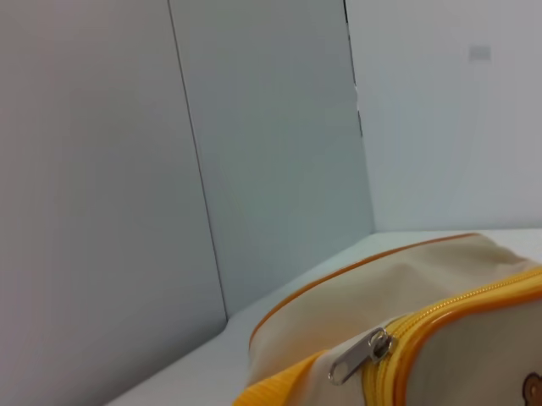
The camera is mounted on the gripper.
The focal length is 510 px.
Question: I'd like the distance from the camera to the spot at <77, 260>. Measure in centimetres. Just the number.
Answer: 43.6

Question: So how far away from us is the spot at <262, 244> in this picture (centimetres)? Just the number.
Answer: 64.0

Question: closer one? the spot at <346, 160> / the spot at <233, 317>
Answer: spot at <233, 317>

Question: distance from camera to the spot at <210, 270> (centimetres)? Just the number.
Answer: 56.1

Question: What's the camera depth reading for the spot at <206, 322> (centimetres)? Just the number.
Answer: 55.3

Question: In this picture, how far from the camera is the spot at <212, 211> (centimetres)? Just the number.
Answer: 57.1

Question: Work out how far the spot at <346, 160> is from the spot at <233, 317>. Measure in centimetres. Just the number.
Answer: 34.4

